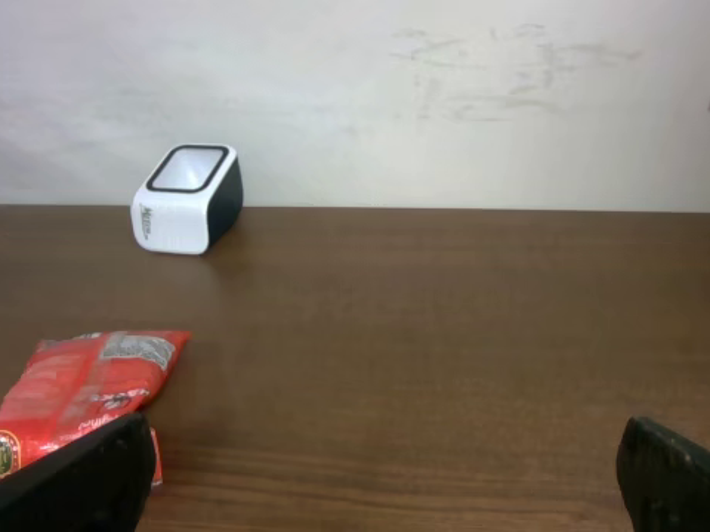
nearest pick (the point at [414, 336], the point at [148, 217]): point at [414, 336]
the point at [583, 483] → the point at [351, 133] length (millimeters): 449
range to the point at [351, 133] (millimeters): 584
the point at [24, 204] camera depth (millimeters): 694
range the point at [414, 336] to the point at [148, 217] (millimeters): 315
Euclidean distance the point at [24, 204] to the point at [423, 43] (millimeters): 586
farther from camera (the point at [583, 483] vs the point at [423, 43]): point at [423, 43]
